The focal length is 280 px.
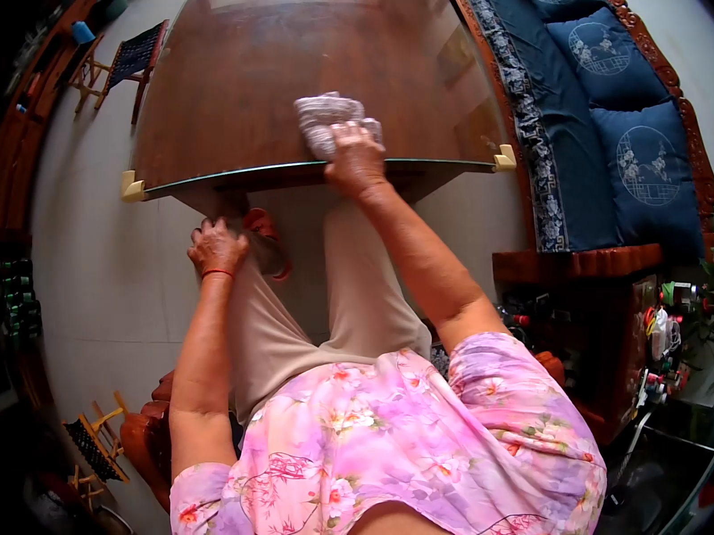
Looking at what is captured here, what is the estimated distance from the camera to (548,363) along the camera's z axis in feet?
1.388

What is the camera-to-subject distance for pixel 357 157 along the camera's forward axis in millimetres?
357

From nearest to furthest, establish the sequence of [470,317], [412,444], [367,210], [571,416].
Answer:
[571,416] < [412,444] < [470,317] < [367,210]

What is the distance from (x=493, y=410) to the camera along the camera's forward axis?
20.3cm

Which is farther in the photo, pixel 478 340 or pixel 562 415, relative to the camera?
pixel 478 340

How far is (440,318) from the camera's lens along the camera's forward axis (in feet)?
1.087

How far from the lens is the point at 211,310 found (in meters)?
0.340

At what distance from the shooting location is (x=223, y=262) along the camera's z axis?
0.383 meters

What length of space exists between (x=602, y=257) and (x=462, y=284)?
0.592m

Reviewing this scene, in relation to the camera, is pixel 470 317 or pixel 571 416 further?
pixel 470 317

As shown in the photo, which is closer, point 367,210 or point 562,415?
point 562,415

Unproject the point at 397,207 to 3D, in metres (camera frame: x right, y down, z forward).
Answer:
(0.052, -0.079, 0.349)

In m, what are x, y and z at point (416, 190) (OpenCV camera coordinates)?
(0.197, -0.254, 0.870)

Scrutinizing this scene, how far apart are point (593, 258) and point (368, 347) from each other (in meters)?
0.679

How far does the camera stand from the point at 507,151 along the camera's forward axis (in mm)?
492

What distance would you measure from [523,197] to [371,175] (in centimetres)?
77.1

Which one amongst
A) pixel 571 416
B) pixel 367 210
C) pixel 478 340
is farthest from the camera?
pixel 367 210

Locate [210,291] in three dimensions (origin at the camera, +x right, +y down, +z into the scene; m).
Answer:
(-0.213, 0.035, 0.355)

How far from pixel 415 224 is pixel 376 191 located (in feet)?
0.222

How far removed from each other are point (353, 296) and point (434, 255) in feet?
0.611

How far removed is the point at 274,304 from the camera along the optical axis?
0.469m

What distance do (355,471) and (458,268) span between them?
0.256m

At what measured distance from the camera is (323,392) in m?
0.318
